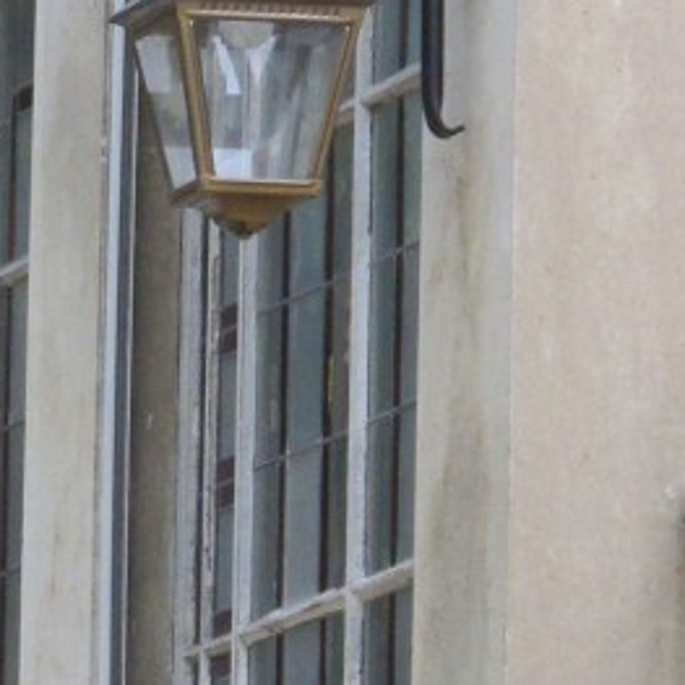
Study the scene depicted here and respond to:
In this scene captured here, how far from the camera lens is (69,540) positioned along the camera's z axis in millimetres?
24072

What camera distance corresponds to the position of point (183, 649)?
23.7m

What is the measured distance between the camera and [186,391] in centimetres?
2389

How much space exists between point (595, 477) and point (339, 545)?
2559mm

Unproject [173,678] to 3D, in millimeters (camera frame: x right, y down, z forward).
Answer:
(-300, 594, 23714)

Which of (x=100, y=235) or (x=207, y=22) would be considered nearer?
(x=207, y=22)

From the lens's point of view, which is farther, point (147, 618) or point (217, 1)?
point (147, 618)

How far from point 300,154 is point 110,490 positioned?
3891 mm

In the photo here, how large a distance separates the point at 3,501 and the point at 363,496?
3038mm

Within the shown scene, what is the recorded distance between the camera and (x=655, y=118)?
66.9ft

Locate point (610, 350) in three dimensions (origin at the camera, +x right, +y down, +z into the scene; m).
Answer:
(0.40, 0.01, 20.19)

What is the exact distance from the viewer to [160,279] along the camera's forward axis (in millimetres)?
24061

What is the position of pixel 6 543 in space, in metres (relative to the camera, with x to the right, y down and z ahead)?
(-0.63, 0.38, 25.31)

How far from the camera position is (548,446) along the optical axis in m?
20.1

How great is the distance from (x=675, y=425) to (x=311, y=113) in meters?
0.76

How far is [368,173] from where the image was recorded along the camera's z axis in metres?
22.6

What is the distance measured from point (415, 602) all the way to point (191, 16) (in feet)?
4.72

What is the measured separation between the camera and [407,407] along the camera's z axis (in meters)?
22.1

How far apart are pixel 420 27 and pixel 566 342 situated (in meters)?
1.53

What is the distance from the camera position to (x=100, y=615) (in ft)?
77.8

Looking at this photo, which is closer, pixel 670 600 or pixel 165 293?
pixel 670 600
